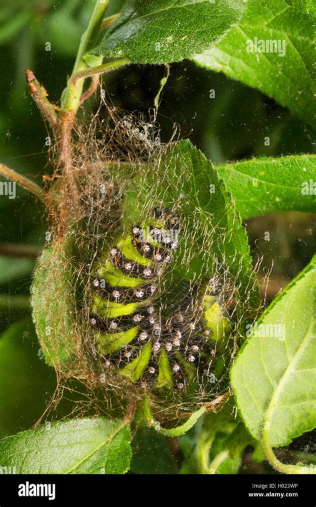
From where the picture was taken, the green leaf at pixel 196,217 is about 5.6 inches away.
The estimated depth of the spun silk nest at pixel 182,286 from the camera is 5.7 inches.
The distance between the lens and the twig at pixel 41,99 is 5.8 inches.
